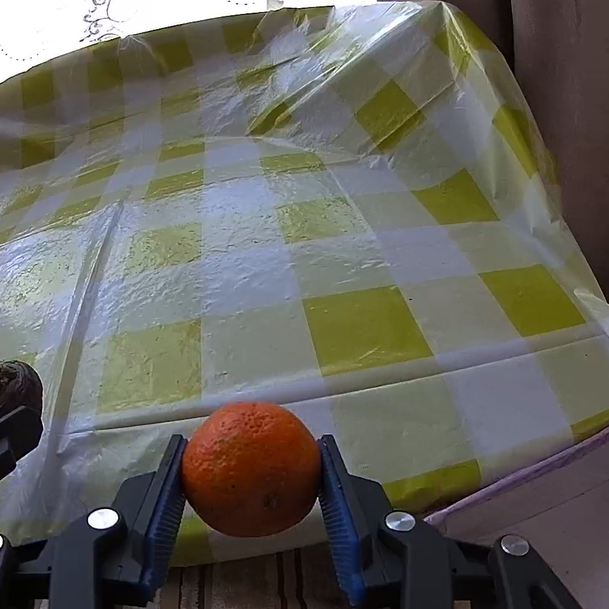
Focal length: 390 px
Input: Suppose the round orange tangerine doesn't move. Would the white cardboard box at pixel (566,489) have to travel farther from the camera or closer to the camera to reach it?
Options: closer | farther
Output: closer
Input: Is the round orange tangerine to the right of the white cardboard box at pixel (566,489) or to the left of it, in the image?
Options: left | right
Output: left
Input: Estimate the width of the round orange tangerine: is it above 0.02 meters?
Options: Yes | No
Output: Yes
